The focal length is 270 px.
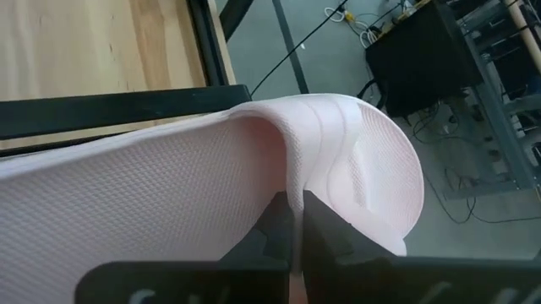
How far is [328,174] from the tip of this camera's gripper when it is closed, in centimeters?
2.6

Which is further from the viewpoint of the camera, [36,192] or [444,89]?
[444,89]

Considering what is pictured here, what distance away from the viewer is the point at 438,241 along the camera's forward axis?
6.285ft

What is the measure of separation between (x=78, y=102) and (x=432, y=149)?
2456 millimetres

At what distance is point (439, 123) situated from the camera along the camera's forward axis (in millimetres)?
2329

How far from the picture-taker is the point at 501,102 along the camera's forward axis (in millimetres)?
1743

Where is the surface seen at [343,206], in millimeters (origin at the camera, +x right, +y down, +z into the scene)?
(37, 26, 135)

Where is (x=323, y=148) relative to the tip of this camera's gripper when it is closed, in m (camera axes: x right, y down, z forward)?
(0.012, -0.021, 0.003)

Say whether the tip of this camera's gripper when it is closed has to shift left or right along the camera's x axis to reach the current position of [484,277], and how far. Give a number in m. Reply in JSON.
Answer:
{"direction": "right", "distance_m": 0.018}

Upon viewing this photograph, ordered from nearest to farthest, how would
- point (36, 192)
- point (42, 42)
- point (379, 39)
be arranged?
point (36, 192) < point (42, 42) < point (379, 39)

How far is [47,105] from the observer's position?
20.9 centimetres

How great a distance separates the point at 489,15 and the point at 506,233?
1964 millimetres

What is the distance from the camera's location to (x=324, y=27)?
1.84m

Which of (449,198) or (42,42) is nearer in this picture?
(42,42)

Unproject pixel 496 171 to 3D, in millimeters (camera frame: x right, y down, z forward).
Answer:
(1773, 142, 2091)

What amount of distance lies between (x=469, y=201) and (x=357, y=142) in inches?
107.98

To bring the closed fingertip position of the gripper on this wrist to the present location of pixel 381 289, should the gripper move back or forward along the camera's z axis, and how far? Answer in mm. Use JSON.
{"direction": "back", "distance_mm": 68}

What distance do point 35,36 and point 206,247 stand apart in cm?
24.3

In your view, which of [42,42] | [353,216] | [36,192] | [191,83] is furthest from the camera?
[191,83]

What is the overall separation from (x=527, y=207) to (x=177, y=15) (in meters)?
3.90

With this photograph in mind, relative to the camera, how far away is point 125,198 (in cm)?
10.6

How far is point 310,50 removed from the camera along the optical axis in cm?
171.3

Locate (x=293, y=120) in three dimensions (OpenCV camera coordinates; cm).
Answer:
(0.9, -1.2, 10.0)

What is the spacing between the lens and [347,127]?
0.414ft

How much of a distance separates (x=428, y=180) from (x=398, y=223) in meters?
2.22

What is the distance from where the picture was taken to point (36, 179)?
0.09m
